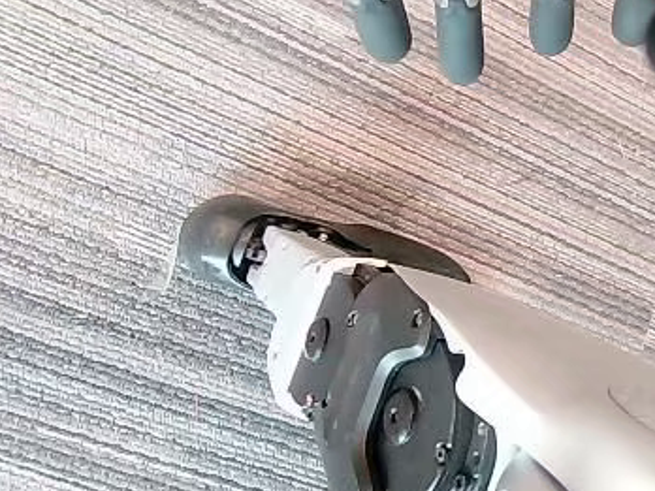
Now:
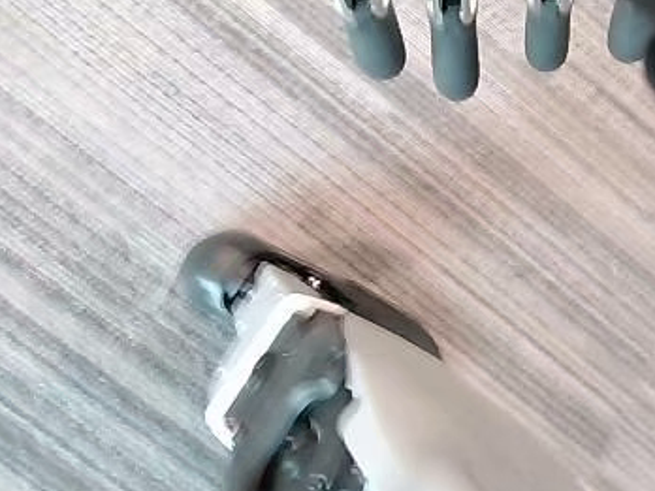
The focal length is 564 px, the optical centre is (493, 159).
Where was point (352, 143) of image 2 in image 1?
[315, 79]
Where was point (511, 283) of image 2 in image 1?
[519, 187]
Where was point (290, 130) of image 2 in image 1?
[244, 80]
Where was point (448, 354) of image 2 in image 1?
[475, 271]
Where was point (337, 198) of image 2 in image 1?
[315, 142]
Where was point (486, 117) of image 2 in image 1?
hidden
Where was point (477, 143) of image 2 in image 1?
hidden
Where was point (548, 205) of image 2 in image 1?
[542, 98]
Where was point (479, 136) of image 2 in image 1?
hidden
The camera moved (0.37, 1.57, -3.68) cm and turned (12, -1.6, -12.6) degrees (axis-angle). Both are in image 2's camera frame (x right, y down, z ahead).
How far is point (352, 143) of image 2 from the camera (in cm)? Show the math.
Match in image 1: (315, 79)
Lens distortion: small
Without the rotation = (315, 79) rotated by (-12, 1.6, 12.6) degrees = (343, 163)
Disparity in y = 163 - 143 = 20 px
Pixels from centre = 163 - 159 = 4 px
Depth = (focal length * move down - pixels from centre * move ahead) / disparity = (564 * 1.57 - 4 * (-3.68)) / 20 = (885.48 - (-14.72)) / 20 = 900.2 / 20 = 45.0 cm
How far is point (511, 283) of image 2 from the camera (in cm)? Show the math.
Match in image 1: (519, 187)
Lens distortion: small
Without the rotation = (519, 187) rotated by (-12, 1.6, 12.6) degrees = (516, 315)
Disparity in y = 315 - 283 = 32 px
Pixels from centre = 315 - 159 = 156 px
Depth = (focal length * move down - pixels from centre * move ahead) / disparity = (564 * 1.57 - 156 * (-3.68)) / 32 = (885.48 - (-574.08)) / 32 = 1459.56 / 32 = 45.6 cm
